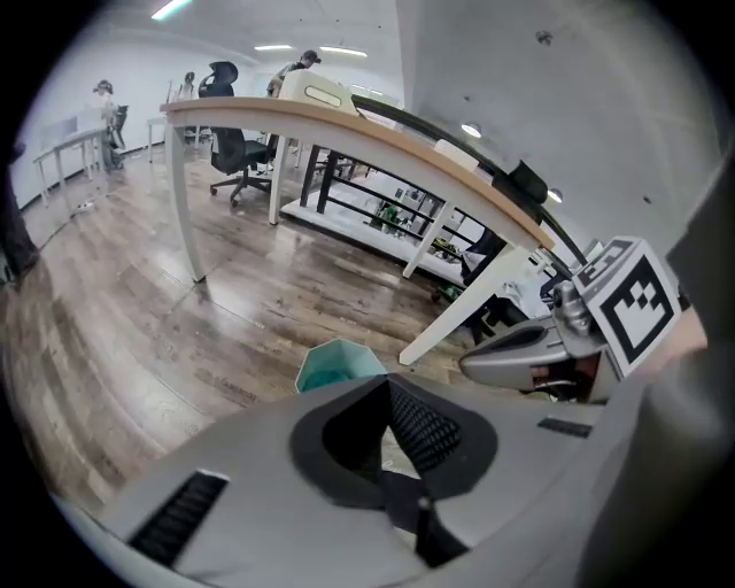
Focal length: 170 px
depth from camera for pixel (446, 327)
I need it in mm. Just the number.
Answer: 587
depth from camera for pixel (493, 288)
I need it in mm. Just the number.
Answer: 454
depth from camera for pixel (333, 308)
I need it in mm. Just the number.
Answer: 828
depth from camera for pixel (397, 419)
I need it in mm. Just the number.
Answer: 87
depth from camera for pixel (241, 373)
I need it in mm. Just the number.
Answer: 472
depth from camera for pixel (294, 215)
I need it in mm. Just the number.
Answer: 1162
